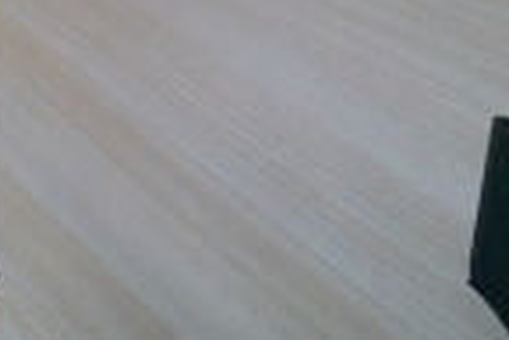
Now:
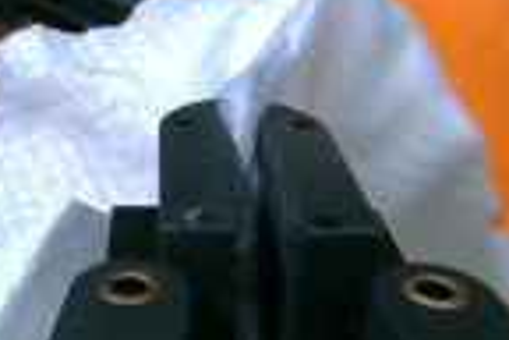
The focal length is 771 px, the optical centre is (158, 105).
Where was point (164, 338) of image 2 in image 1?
on the gripper
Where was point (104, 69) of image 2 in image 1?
out of view
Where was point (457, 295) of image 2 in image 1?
on the gripper
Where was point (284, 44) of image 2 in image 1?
out of view
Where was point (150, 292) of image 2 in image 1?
on the gripper
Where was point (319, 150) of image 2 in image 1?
on the gripper
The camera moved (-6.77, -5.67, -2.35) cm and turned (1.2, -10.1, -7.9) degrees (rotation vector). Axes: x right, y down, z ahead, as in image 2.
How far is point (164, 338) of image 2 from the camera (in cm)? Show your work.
Match in image 1: it moves with the camera, so can't triangulate
Depth ≈ 6.3 cm
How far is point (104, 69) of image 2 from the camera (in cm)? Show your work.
Match in image 1: out of view, so can't triangulate
Depth ≈ 11.9 cm
